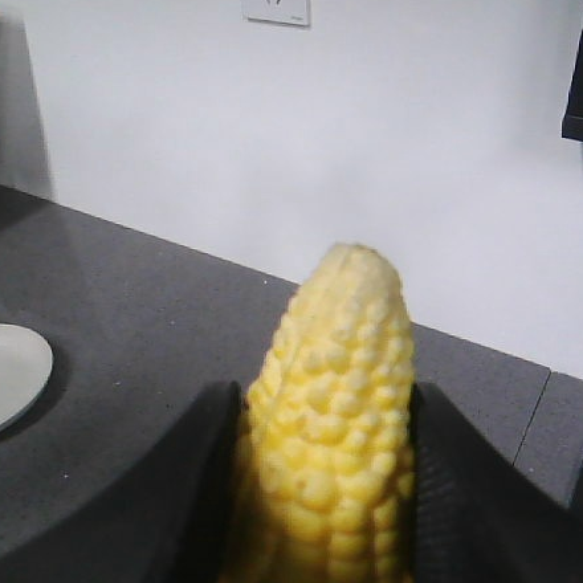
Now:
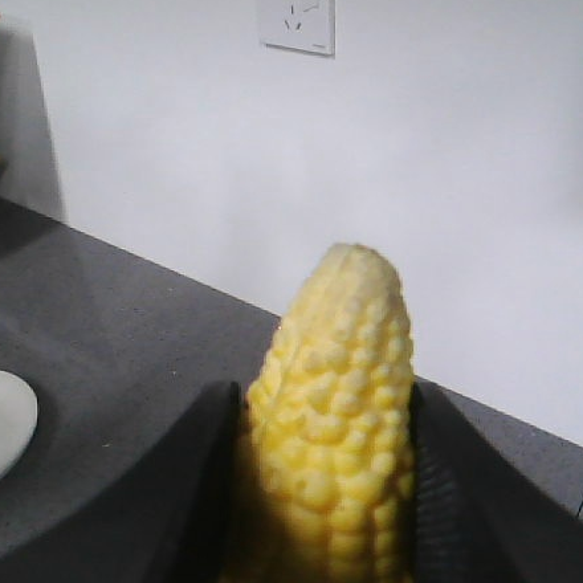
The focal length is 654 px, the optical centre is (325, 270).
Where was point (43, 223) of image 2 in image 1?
[32, 202]
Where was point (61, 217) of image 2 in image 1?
[50, 196]
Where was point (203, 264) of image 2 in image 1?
[190, 230]
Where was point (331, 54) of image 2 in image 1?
[308, 25]
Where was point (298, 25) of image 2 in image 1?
[278, 0]
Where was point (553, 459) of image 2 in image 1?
[511, 373]
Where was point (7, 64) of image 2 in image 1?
out of view
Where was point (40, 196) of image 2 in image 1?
[29, 176]
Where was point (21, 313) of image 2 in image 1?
[22, 280]
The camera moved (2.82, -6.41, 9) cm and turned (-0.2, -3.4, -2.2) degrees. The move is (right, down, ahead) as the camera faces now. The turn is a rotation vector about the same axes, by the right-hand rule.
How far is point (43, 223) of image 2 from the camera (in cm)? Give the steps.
In image 1: (32, 202)
Lens distortion: small
Without the rotation = (32, 202) rotated by (0.2, 3.4, 2.2) degrees = (80, 191)
Shift in x = 80 - 43 = 37 px
Pixels from centre = 80 - 325 = -245 px
Depth = (focal length * move right - pixels from centre * move ahead) / shift = (654 * 2.82 - (-245) * 9) / 37 = (1844.28 - (-2205)) / 37 = 4049.28 / 37 = 109.4 cm
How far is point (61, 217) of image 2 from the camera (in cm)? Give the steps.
In image 1: (50, 196)
Lens distortion: small
Without the rotation = (50, 196) rotated by (0.2, 3.4, 2.2) degrees = (97, 186)
Shift in x = 97 - 61 = 36 px
Pixels from centre = 97 - 325 = -228 px
Depth = (focal length * move right - pixels from centre * move ahead) / shift = (654 * 2.82 - (-228) * 9) / 36 = (1844.28 - (-2052)) / 36 = 3896.28 / 36 = 108.2 cm
